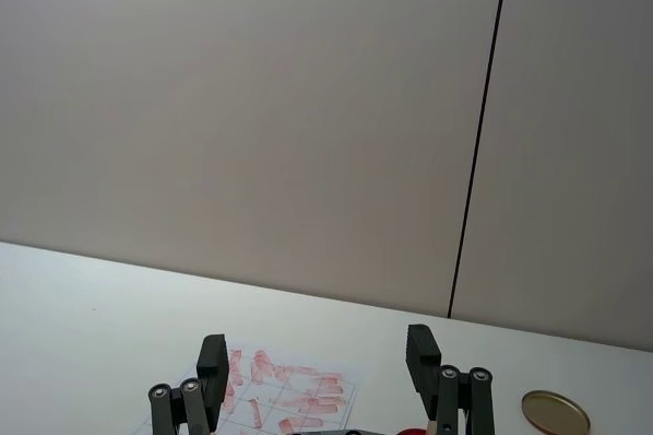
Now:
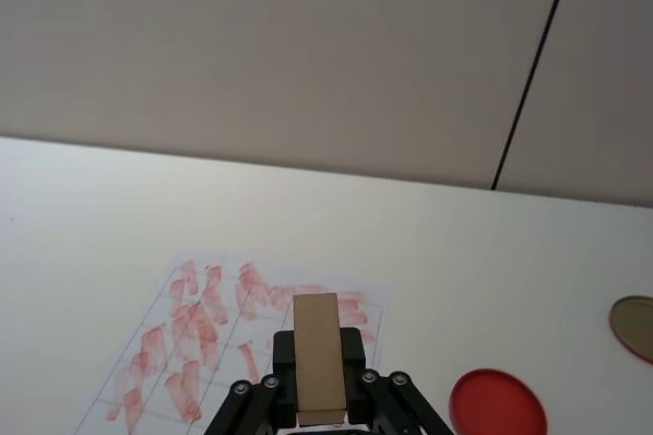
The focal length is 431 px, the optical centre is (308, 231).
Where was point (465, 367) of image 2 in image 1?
[413, 429]
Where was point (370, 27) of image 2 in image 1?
[356, 200]
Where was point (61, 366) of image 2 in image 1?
[119, 401]
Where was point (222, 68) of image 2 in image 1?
[259, 218]
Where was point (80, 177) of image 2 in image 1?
[145, 283]
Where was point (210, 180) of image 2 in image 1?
[239, 294]
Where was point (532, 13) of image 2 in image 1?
[454, 198]
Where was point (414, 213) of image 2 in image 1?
[385, 326]
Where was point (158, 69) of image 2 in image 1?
[216, 215]
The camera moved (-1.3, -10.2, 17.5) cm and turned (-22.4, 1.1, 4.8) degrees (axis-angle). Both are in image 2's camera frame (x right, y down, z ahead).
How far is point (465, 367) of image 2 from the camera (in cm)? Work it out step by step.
Match in image 1: (413, 429)
Lens distortion: small
Without the rotation = (413, 429) rotated by (22.4, -1.1, -4.8) degrees = (403, 240)
Shift in y = 240 - 367 = -127 px
Pixels from centre = 240 - 231 = 9 px
Depth = (focal length * move down - pixels from centre * move ahead) / shift = (431 * (-10.2) - 9 * 17.5) / (-127) = (-4396.2 - 157.5) / (-127) = -4553.7 / (-127) = 35.9 cm
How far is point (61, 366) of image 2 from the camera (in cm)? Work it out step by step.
Match in image 1: (119, 401)
Lens distortion: small
Without the rotation = (119, 401) rotated by (22.4, -1.1, -4.8) degrees = (131, 239)
Shift in y = 239 - 366 = -127 px
Pixels from centre = 239 - 231 = 8 px
Depth = (focal length * move down - pixels from centre * move ahead) / shift = (431 * (-10.2) - 8 * 17.5) / (-127) = (-4396.2 - 140) / (-127) = -4536.2 / (-127) = 35.7 cm
